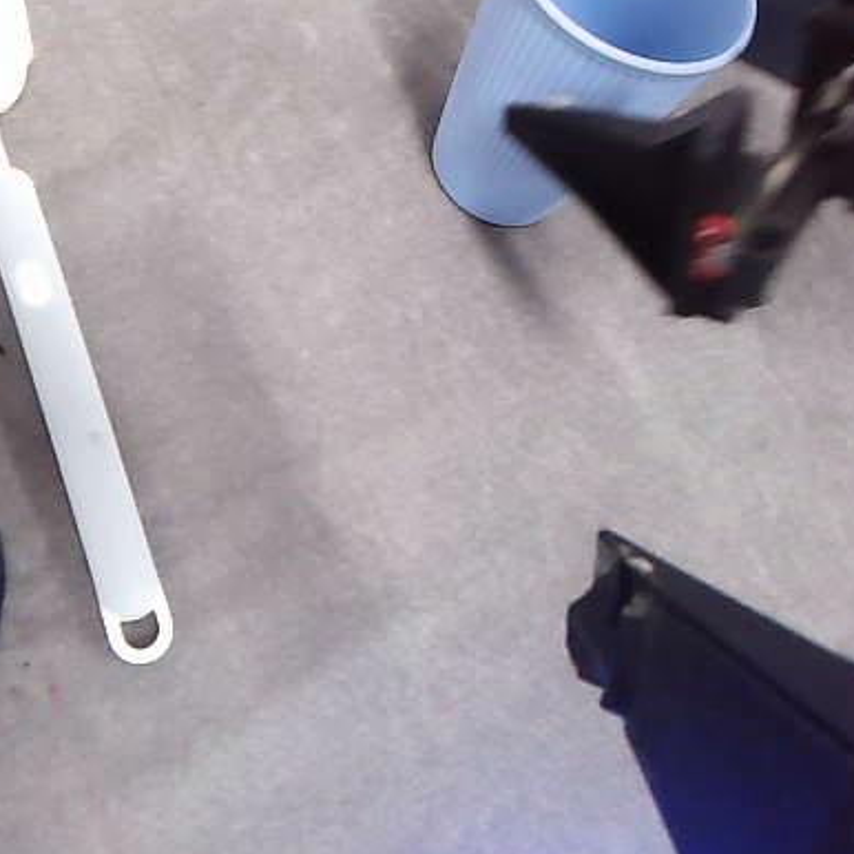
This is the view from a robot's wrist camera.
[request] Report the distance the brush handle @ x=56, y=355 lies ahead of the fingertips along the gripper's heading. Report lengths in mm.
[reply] 182 millimetres more.
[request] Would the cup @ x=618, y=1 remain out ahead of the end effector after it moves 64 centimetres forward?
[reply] No
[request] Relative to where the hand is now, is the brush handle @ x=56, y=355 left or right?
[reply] Going by the photo, left.
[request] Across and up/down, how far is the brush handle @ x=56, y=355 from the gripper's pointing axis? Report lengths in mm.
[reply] The gripper should go 76 millimetres left and 35 millimetres down.
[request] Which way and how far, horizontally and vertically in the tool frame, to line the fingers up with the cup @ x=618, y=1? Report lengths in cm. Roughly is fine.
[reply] In the gripper's frame, pointing the fingers straight at the cup @ x=618, y=1 calls for a shift of 11 centimetres right and 7 centimetres up.
